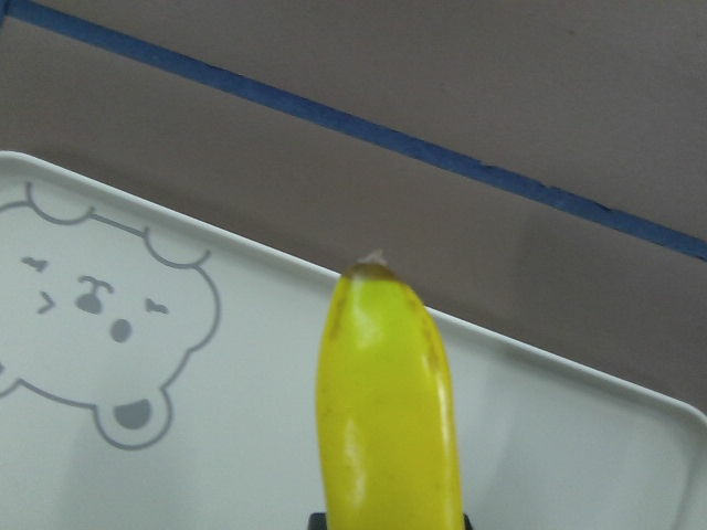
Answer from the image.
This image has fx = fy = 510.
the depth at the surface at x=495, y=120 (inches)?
9.8 in
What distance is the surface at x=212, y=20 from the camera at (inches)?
9.4 in
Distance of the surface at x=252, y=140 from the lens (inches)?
9.5 in
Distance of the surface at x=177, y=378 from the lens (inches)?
9.3 in
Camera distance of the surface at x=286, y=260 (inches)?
9.3 in
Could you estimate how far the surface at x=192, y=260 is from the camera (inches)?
9.3 in
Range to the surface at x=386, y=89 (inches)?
9.7 in
